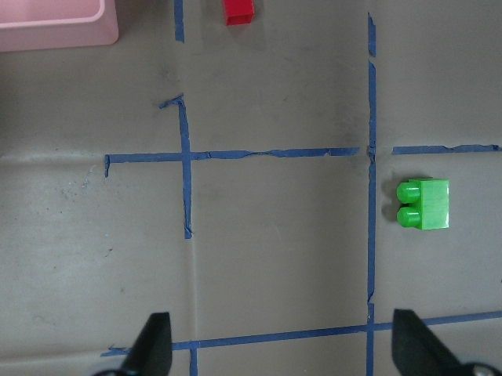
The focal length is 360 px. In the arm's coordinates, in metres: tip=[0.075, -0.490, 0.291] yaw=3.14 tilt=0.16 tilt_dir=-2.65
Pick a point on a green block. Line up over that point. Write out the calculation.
Green block: pixel (423, 204)
Going straight down, the gripper lands at: (230, 226)
Error right in the picture ~ 0.239 m
Error up in the picture ~ 0.022 m
Picture right, in the arm's axes = (cos(yaw), sin(yaw)) = (cos(3.14), sin(3.14)) = (-1.000, 0.002)
Picture up, in the arm's axes = (-sin(yaw), cos(yaw)) = (-0.002, -1.000)
Move = error right * picture right + error up * picture up = 0.239 * (-1.000, 0.002) + 0.022 * (-0.002, -1.000) = (-0.239, -0.022) m
Target = tip + move = (0.075, -0.490) + (-0.239, -0.022) = (-0.164, -0.512) m
Length of the move = sqrt((-0.239)**2 + (-0.022)**2) = 0.240 m
Lined up before moving (within 0.02 m)? 0.240 >= 0.02, so no
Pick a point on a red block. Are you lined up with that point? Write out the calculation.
Red block: pixel (239, 12)
Going straight down, the gripper lands at: (230, 226)
Error right in the picture ~ 0.014 m
Error up in the picture ~ 0.244 m
Picture right, in the arm's axes = (cos(yaw), sin(yaw)) = (cos(3.14), sin(3.14)) = (-1.000, 0.002)
Picture up, in the arm's axes = (-sin(yaw), cos(yaw)) = (-0.002, -1.000)
Move = error right * picture right + error up * picture up = 0.014 * (-1.000, 0.002) + 0.244 * (-0.002, -1.000) = (-0.014, -0.244) m
Target = tip + move = (0.075, -0.490) + (-0.014, -0.244) = (0.061, -0.734) m
Length of the move = sqrt((-0.014)**2 + (-0.244)**2) = 0.244 m
Lined up (within 0.02 m)? 0.244 >= 0.02, so no
